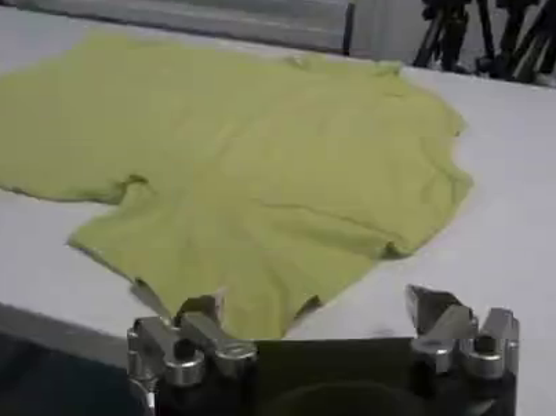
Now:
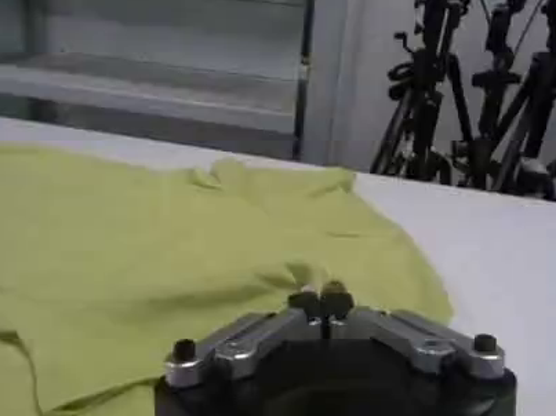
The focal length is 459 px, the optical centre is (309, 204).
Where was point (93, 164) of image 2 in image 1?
[218, 55]
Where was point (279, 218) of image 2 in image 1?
[354, 87]
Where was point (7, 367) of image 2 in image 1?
[235, 136]
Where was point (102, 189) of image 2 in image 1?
[233, 69]
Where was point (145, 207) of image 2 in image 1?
[266, 78]
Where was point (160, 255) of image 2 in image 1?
[288, 100]
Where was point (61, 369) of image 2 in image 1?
[262, 137]
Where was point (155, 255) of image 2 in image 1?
[285, 100]
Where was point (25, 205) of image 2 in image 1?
[191, 75]
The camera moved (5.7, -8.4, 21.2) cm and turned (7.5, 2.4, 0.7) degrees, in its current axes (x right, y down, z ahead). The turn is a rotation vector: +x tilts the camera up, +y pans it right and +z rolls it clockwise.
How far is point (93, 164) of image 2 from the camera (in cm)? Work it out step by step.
Match in image 1: (218, 55)
Lens distortion: small
Corrected for the turn = (218, 55) rotated by (-7.5, -2.4, -0.7) degrees = (200, 119)
Shift in x = 200 - 93 = 107 px
Pixels from centre = 200 - 309 = -109 px
Depth = (focal length * move right - pixels from centre * move ahead) / shift = (459 * 5.7 - (-109) * 21.2) / 107 = (2616.3 - (-2310.8)) / 107 = 4927.1 / 107 = 46.0 cm
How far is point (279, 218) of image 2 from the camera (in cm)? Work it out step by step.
Match in image 1: (354, 87)
Lens distortion: small
Corrected for the turn = (354, 87) rotated by (-7.5, -2.4, -0.7) degrees = (333, 149)
Shift in y = 149 - 218 = -69 px
Pixels from centre = 149 - 204 = -55 px
Depth = (focal length * move down - pixels from centre * move ahead) / shift = (459 * (-8.4) - (-55) * 21.2) / (-69) = (-3855.6 - (-1166)) / (-69) = -2689.6 / (-69) = 39.0 cm
